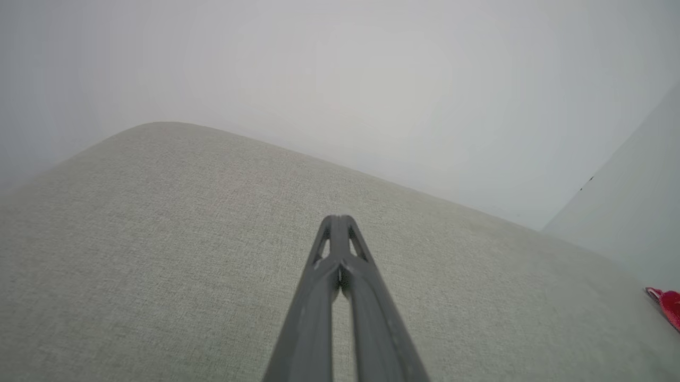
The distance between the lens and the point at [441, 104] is 533 millimetres.
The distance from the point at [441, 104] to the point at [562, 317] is 408 millimetres.
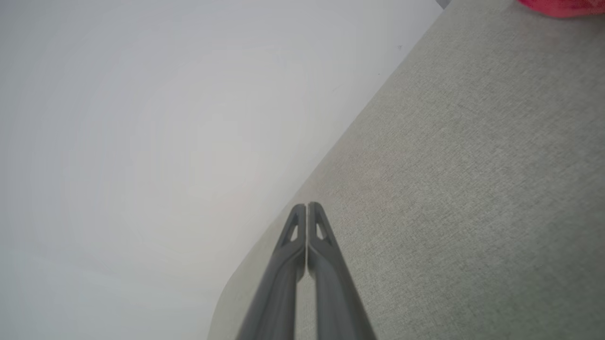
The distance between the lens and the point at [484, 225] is 149 millimetres.
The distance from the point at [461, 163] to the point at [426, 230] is 58 millimetres.
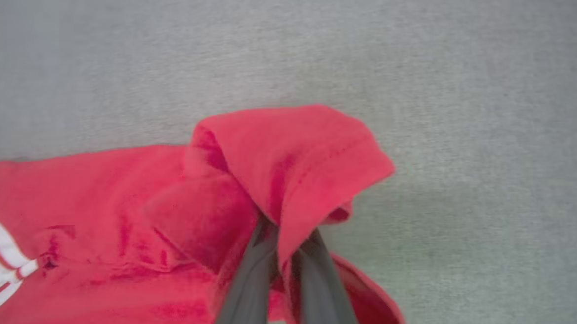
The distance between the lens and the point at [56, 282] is 161 millimetres.
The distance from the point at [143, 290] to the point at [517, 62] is 284 millimetres.
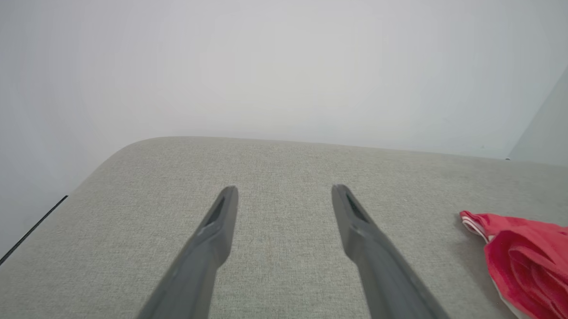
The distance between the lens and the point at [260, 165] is 344 millimetres.
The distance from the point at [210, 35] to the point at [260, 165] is 282 millimetres.
